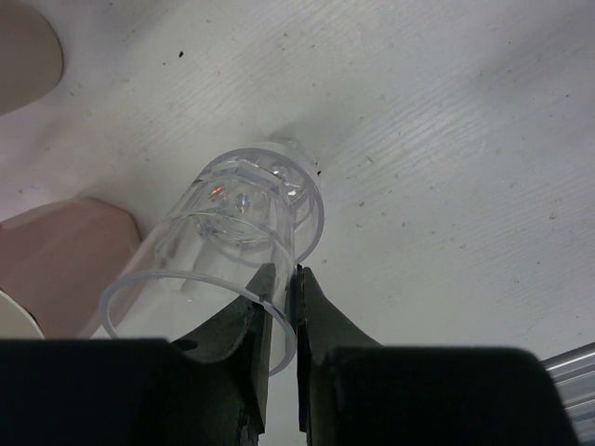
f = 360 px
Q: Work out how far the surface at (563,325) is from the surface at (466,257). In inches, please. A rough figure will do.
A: About 4 inches, straight-line.
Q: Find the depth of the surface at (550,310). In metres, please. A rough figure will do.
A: I'd say 0.26 metres.
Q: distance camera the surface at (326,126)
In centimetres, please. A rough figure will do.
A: Its depth is about 22 centimetres.
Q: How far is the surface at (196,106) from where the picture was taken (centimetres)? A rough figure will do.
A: The depth is 22 centimetres.
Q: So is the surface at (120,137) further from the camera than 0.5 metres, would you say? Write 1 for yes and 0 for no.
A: 0
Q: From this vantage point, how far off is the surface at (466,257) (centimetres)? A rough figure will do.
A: The depth is 25 centimetres.
